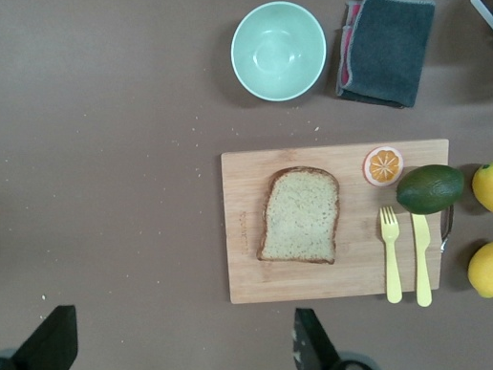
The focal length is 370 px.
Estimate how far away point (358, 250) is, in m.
0.563
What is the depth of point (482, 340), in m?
0.610
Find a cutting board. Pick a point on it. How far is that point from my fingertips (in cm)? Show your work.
Where the fingertips would meet: pixel (189, 317), depth ≈ 16.4 cm
Cutting board: pixel (356, 273), depth ≈ 57.1 cm
Ahead = object depth − fingertip depth = 57.1 − 16.4 = 40.7 cm
Right of the fingertips ≈ 23.3 cm
Down from the fingertips ≈ 8.2 cm
Distance = √(ahead² + right² + down²) = √(40.7² + 23.3² + 8.2²) = 47.6 cm
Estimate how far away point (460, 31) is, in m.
0.508
